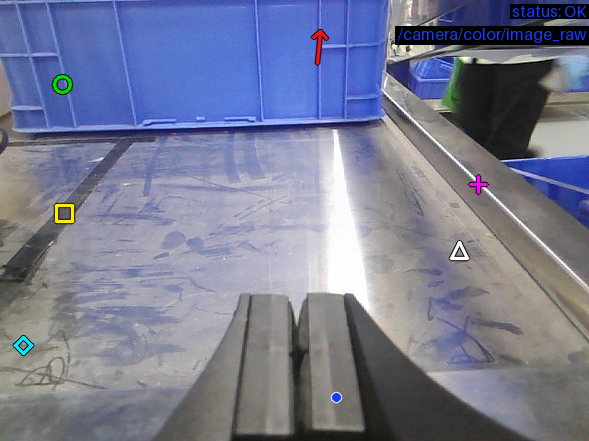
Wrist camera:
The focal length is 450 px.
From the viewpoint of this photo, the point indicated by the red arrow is forty-seven centimetres away.
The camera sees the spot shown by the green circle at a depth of forty-nine centimetres.
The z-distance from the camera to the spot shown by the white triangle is twenty-seven centimetres.
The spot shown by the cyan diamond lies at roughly twenty-one centimetres from the camera.
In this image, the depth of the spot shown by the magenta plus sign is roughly thirty-four centimetres.
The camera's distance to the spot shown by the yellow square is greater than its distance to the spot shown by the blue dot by twenty-six centimetres.
